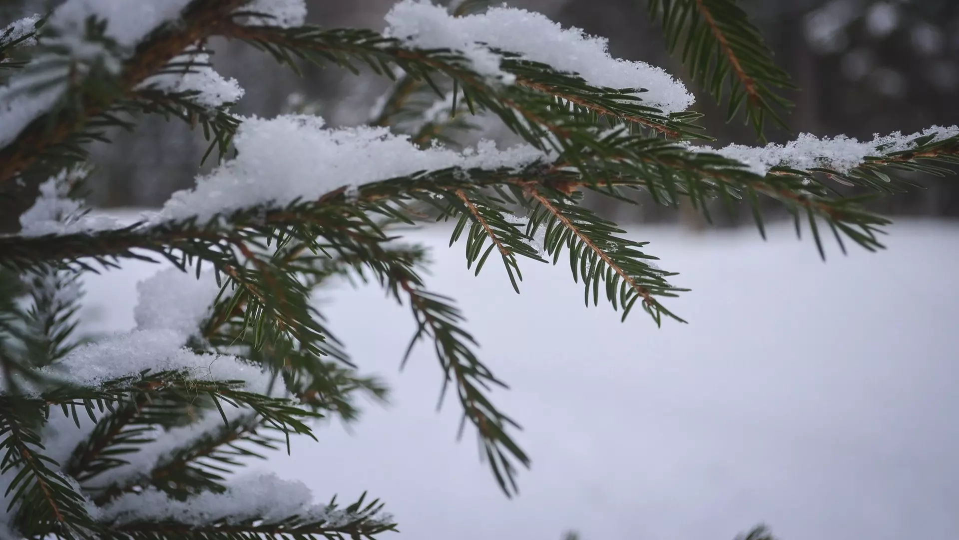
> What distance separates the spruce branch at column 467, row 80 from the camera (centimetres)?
21.5 centimetres.
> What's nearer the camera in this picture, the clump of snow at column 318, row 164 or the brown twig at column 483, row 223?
The clump of snow.
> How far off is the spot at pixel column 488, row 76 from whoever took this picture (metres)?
0.211 metres.
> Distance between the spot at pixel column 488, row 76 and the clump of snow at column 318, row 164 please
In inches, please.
2.7 inches.
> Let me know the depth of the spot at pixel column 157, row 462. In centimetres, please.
34.2 centimetres.
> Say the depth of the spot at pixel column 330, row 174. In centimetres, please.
23.0 centimetres.
